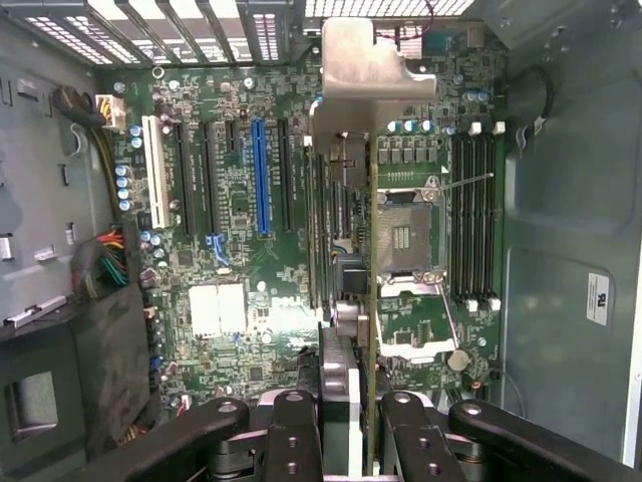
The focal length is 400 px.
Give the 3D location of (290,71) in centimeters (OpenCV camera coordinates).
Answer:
(-2.4, -13.8, 31.3)

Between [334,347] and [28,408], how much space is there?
176 mm

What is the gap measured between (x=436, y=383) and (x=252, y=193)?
0.779ft

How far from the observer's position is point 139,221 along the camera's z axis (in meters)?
0.32

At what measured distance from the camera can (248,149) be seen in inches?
12.52

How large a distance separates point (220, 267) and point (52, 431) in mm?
158

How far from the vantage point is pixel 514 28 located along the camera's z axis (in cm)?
25.5

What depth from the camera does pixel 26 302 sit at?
0.21 m

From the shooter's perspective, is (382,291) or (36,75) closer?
(36,75)

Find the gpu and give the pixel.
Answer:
(348,276)

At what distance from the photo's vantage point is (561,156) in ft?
0.86

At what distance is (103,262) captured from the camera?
27.9 cm

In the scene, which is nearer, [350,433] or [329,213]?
[350,433]

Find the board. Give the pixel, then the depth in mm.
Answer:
[241,260], 330 mm

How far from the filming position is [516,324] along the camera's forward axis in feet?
1.09

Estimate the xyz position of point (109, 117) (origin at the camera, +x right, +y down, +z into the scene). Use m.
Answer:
(-0.153, -0.093, 0.284)

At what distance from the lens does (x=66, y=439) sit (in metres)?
0.21

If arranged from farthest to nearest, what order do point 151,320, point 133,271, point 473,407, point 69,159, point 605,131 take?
point 151,320, point 133,271, point 69,159, point 605,131, point 473,407

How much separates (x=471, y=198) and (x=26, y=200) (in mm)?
317
